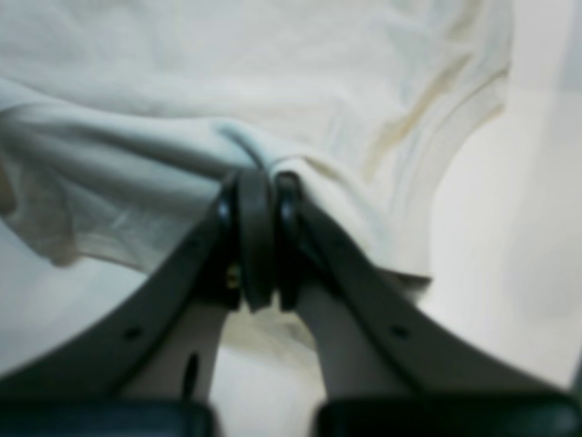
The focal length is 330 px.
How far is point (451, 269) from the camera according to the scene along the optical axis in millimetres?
225

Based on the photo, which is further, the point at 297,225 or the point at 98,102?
the point at 98,102

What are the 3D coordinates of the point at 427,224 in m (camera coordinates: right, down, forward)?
(0.087, 0.004, 0.219)

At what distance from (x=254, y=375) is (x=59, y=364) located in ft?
0.568

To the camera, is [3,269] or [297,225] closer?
[297,225]

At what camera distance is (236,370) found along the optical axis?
0.659 feet

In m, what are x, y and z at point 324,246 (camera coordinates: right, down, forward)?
(0.008, 0.007, 0.084)

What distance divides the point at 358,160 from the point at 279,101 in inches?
2.37

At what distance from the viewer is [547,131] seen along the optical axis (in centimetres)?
23.6

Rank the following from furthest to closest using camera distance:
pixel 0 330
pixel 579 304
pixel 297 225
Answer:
pixel 579 304 → pixel 0 330 → pixel 297 225

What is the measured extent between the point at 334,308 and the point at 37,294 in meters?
0.188

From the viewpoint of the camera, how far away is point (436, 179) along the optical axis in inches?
8.68

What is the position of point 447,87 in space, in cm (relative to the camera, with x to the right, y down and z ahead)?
(10.1, -8.5, 22.2)

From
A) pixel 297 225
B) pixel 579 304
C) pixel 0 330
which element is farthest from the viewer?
pixel 579 304

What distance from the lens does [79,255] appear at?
0.594ft

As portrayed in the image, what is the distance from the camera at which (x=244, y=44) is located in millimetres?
203

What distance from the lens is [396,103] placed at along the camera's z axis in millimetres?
211

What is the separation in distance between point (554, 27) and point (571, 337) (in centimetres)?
21.5

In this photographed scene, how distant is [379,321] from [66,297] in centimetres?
19.0

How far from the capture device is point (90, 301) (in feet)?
0.604

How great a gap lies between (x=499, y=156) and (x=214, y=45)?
0.198 m

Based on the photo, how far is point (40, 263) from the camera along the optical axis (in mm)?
179

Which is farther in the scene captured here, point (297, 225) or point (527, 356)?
point (527, 356)
